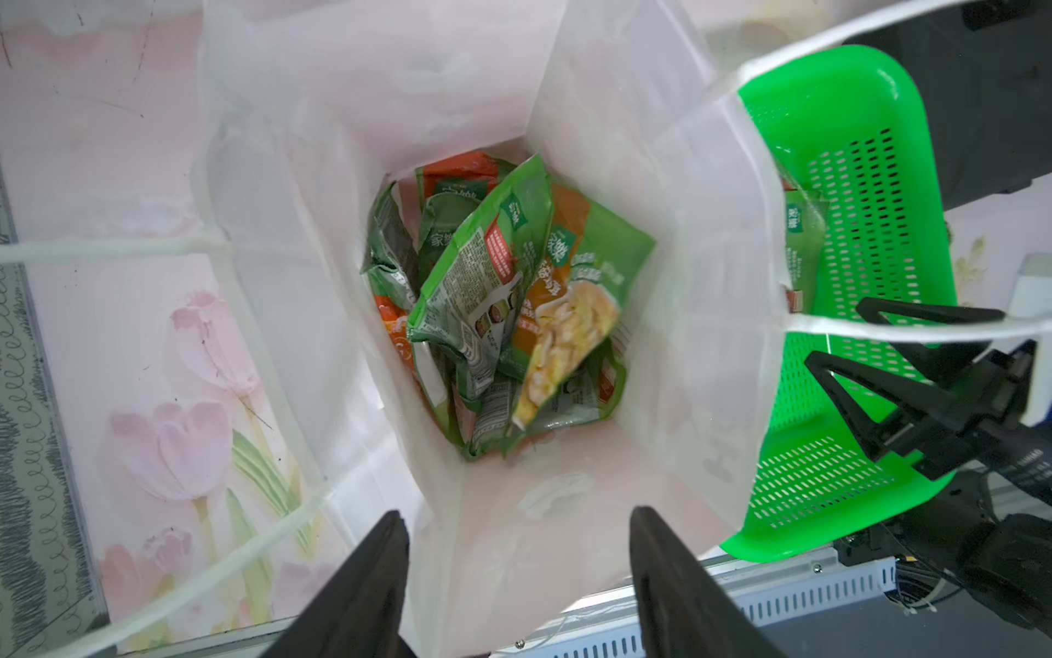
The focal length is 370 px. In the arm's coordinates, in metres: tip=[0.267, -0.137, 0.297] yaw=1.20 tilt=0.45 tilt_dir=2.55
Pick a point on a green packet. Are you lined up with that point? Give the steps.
Green packet: at (466, 311)
Where the gripper would land: (494, 384)
Gap right in the picture ≈ -0.020 m
Gap up in the picture ≈ 0.052 m
Picture right, in the arm's axes = (cos(yaw), sin(yaw)) = (cos(1.20), sin(1.20)) = (0.362, 0.932)
Picture up, in the arm's axes = (-sin(yaw), cos(yaw)) = (-0.932, 0.362)
Move = gap right * picture right + gap up * picture up = -0.020 * (0.362, 0.932) + 0.052 * (-0.932, 0.362) = (-0.056, 0.000) m
Goal = tip + move = (0.267, -0.137) + (-0.056, 0.000) = (0.211, -0.137) m
Distance to move = sqrt((-0.056)^2 + 0.000^2) = 0.056 m
Lined up (within 0.02 m)? 0.056 >= 0.02, so no
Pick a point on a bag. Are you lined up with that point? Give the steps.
Bag: at (334, 103)
Where the gripper would land: (494, 384)
Gap right in the picture ≈ -0.076 m
Gap up in the picture ≈ 0.143 m
Picture right, in the arm's axes = (cos(yaw), sin(yaw)) = (cos(1.20), sin(1.20)) = (0.362, 0.932)
Picture up, in the arm's axes = (-sin(yaw), cos(yaw)) = (-0.932, 0.362)
Move = gap right * picture right + gap up * picture up = -0.076 * (0.362, 0.932) + 0.143 * (-0.932, 0.362) = (-0.161, -0.019) m
Goal = tip + move = (0.267, -0.137) + (-0.161, -0.019) = (0.106, -0.156) m
Distance to move = sqrt((-0.161)^2 + (-0.019)^2) = 0.162 m
Lined up (within 0.02 m)? 0.162 >= 0.02, so no
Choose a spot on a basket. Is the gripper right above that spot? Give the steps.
Basket: at (834, 108)
Where the gripper would land: (494, 384)
Gap right in the picture ≈ 0.313 m
Gap up in the picture ≈ 0.221 m
Picture right, in the arm's axes = (cos(yaw), sin(yaw)) = (cos(1.20), sin(1.20)) = (0.362, 0.932)
Picture up, in the arm's axes = (-sin(yaw), cos(yaw)) = (-0.932, 0.362)
Move = gap right * picture right + gap up * picture up = 0.313 * (0.362, 0.932) + 0.221 * (-0.932, 0.362) = (-0.093, 0.372) m
Goal = tip + move = (0.267, -0.137) + (-0.093, 0.372) = (0.174, 0.235) m
Distance to move = sqrt((-0.093)^2 + 0.372^2) = 0.383 m
Lined up (within 0.02 m)? 0.383 >= 0.02, so no
